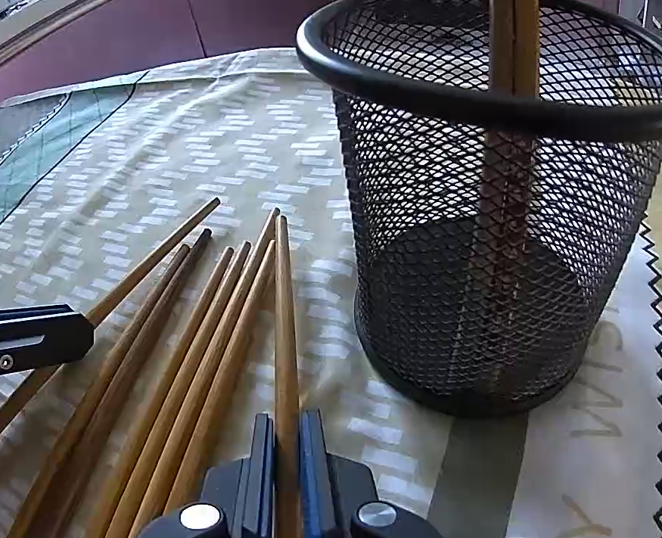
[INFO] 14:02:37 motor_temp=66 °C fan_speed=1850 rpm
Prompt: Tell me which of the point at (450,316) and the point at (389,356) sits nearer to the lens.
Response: The point at (450,316)

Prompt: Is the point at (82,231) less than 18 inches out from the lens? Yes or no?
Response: Yes

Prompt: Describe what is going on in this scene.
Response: A gripper at the bottom of the view is holding a thin wooden stick, with more sticks like chopsticks lying on a patterned cloth to its left. Another dark gripper or tool reaches in from the left edge. On the right is a round mesh container with a few sticks already in it.

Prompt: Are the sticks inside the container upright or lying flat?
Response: Upright

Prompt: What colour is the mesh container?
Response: Black

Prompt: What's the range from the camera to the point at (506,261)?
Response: Approximately 3.4 inches

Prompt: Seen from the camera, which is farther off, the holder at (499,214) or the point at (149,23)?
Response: The point at (149,23)

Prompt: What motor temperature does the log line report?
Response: 66 °C

